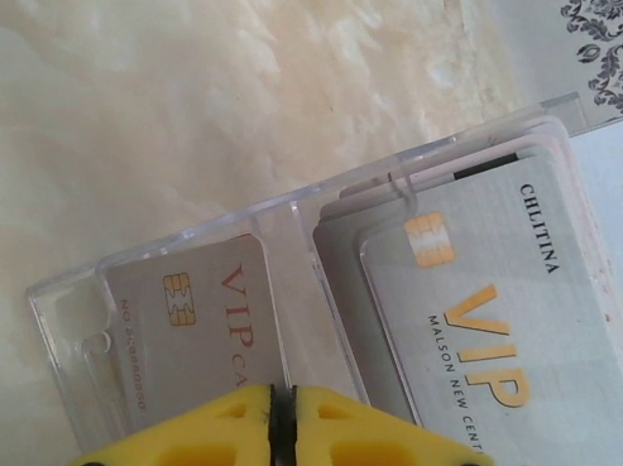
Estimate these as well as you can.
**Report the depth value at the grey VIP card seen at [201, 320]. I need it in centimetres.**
10.1 cm

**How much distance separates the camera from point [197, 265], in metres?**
0.101 m

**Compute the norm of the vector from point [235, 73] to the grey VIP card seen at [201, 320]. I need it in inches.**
4.3 in

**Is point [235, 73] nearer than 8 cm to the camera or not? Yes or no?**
No

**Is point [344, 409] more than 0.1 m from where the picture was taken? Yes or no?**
No

